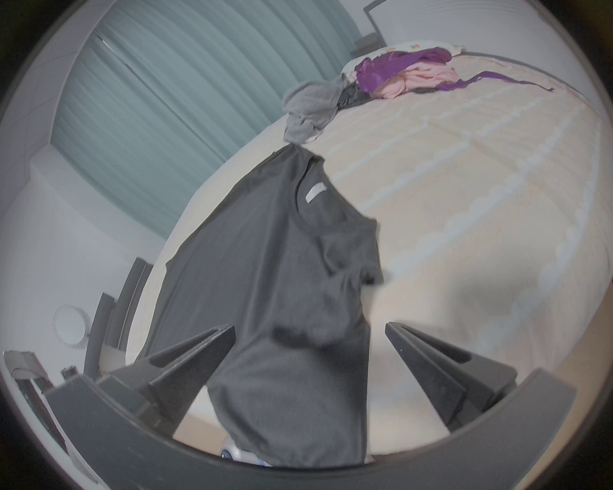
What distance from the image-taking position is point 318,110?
356 millimetres

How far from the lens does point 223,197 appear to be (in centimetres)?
49.7

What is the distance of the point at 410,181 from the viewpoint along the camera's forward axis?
0.147 m

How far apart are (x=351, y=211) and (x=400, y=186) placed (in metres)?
0.059

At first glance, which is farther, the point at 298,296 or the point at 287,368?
the point at 298,296

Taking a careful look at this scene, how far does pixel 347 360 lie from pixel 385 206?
0.136 m

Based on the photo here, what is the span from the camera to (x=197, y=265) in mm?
315

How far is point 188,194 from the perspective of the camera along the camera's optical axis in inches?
65.07

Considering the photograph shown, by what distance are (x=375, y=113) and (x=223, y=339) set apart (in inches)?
16.76

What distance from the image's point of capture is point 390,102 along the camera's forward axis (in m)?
0.273

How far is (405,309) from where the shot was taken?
98 millimetres

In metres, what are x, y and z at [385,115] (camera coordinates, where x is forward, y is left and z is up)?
(0.249, -0.153, 0.250)

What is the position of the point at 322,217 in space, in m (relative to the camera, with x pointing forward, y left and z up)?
(0.182, -0.018, 0.031)

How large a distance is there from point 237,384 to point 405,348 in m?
0.151

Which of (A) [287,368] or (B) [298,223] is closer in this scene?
(A) [287,368]

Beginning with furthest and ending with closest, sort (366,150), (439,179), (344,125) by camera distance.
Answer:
(344,125) → (366,150) → (439,179)

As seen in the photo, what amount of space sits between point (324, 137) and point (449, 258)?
1.117 feet

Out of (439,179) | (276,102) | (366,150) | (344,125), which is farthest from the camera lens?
(276,102)

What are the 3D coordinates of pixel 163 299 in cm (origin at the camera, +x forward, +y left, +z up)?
(35.6, 39.2, -15.0)

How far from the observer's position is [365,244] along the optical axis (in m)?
0.136

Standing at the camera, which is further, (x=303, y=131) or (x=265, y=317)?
(x=303, y=131)

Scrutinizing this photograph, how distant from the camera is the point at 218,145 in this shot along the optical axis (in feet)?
4.334

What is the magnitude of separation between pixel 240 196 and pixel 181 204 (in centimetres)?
200.0
